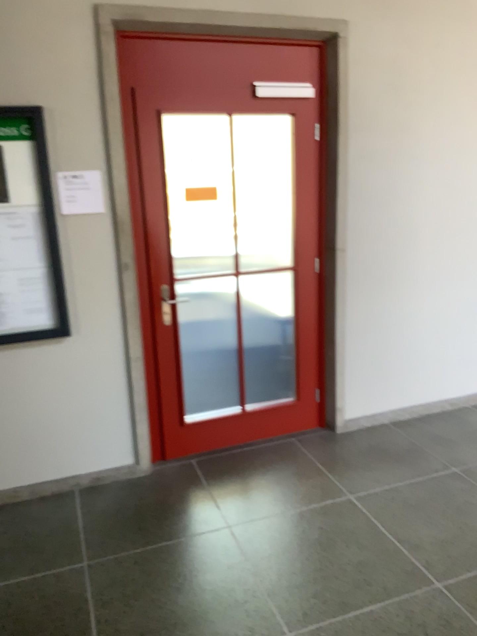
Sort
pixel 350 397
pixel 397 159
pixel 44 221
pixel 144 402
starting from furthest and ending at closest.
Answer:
pixel 350 397 → pixel 397 159 → pixel 144 402 → pixel 44 221

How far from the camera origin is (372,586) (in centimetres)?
219

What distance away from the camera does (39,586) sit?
2242 millimetres

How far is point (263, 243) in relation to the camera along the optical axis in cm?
320

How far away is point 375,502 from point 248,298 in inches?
51.7

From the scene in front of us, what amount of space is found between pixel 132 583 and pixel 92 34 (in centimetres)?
252

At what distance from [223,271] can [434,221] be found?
1456 millimetres

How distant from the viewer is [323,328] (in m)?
3.46

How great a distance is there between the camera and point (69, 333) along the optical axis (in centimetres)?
284

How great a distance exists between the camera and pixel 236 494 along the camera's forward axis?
2.84 meters

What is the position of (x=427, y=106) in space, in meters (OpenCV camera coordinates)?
(1.17, -1.26, 3.31)

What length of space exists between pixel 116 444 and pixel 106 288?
0.92 metres

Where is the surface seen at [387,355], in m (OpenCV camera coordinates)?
(1.02, 0.30, 3.62)

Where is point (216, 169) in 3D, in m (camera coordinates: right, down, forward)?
(-0.12, -0.80, 3.00)

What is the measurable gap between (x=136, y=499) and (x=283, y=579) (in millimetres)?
932

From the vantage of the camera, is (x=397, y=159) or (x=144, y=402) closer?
(x=144, y=402)

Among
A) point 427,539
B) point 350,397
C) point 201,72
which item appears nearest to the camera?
point 427,539

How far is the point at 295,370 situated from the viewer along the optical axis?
350 cm

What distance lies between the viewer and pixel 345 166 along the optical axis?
3.20 meters

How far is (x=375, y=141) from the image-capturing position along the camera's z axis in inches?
128

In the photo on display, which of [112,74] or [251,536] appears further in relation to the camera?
[112,74]

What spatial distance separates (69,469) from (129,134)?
1852mm

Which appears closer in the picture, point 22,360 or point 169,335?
point 22,360
